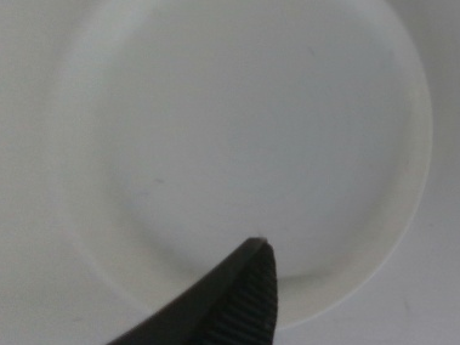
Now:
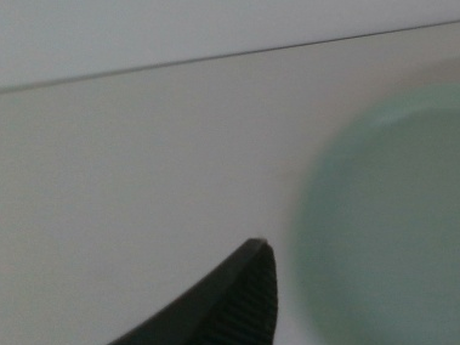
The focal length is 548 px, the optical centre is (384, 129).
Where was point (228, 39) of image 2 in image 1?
out of view
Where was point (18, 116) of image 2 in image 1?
out of view
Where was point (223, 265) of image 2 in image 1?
on the gripper
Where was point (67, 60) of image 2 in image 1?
out of view
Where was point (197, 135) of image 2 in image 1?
out of view
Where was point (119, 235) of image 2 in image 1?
out of view
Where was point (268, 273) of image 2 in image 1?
on the gripper
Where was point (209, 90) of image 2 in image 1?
out of view
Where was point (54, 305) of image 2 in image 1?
out of view
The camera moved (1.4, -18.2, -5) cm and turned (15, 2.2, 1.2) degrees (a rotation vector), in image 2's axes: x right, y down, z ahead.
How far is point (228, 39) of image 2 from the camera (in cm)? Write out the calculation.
In image 1: out of view, so can't triangulate
Estimated depth ≈ 38.7 cm
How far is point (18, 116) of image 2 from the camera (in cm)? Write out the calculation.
In image 1: out of view, so can't triangulate
Estimated depth ≈ 41.6 cm
